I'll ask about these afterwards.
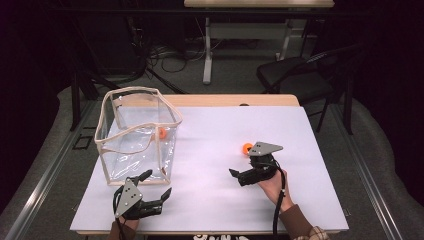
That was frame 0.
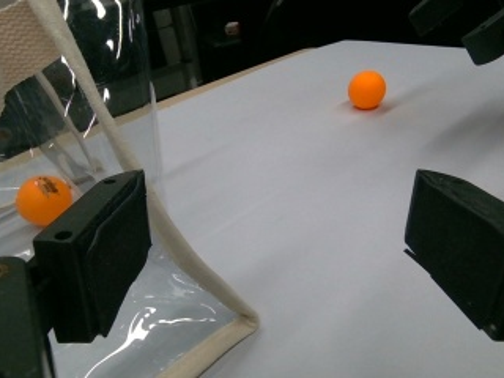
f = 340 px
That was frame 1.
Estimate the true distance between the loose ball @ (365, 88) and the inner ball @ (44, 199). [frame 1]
0.319 meters
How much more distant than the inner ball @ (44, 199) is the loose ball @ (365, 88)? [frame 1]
0.104 meters
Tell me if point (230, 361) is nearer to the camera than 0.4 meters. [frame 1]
yes
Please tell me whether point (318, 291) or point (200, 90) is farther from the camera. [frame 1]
point (200, 90)
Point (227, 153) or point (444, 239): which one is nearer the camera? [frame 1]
point (444, 239)
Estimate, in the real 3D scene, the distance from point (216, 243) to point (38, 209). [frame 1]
0.140 meters
